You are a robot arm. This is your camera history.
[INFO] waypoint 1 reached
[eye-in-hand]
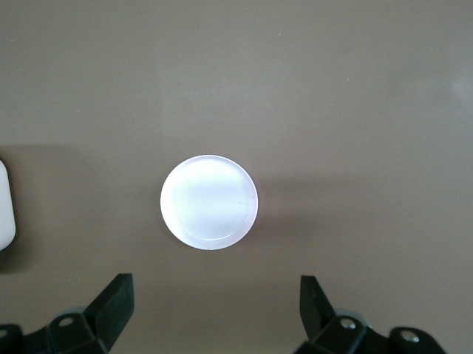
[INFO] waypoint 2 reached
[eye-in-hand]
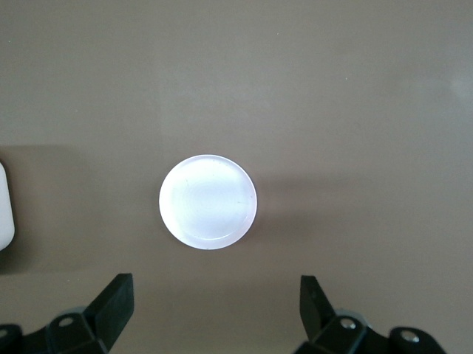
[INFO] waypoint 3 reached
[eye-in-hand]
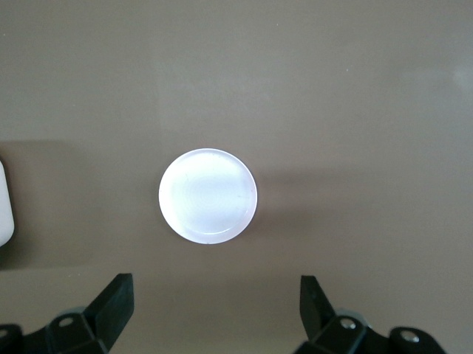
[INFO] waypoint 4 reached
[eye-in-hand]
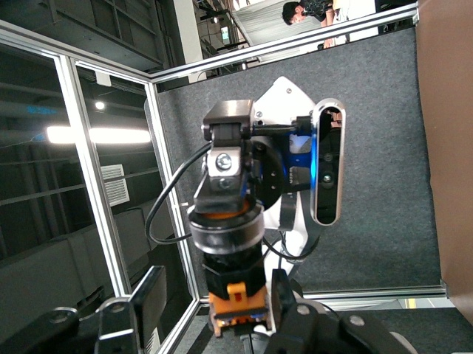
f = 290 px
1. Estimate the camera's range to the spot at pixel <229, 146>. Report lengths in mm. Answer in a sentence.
The image puts the spot at pixel <229, 146> at a depth of 175 mm.
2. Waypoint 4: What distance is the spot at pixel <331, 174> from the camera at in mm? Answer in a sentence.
The estimated depth of the spot at pixel <331, 174> from the camera is 272 mm.
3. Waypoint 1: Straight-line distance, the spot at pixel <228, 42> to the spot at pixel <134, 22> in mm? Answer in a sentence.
A string stretched from the spot at pixel <228, 42> to the spot at pixel <134, 22> would measure 173 mm.
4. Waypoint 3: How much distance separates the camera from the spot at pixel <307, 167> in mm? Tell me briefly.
The depth of the spot at pixel <307, 167> is 547 mm.
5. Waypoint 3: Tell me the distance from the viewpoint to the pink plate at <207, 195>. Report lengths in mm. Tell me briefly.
The pink plate at <207, 195> sits 553 mm from the camera.
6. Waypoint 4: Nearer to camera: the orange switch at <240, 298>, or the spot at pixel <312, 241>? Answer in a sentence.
Looking at the orange switch at <240, 298> and the spot at pixel <312, 241>, the camera sits closer to the orange switch at <240, 298>.
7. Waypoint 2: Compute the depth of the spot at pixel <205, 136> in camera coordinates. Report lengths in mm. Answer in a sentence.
The camera's distance to the spot at pixel <205, 136> comes out to 541 mm.
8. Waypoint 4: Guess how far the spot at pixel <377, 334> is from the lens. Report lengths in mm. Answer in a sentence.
The camera's distance to the spot at pixel <377, 334> comes out to 97 mm.
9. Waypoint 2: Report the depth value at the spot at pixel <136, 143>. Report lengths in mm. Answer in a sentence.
The image puts the spot at pixel <136, 143> at a depth of 543 mm.
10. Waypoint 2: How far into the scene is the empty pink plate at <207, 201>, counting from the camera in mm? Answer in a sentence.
The depth of the empty pink plate at <207, 201> is 556 mm.
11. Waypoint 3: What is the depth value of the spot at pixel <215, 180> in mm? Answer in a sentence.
The spot at pixel <215, 180> appears at a camera distance of 549 mm.
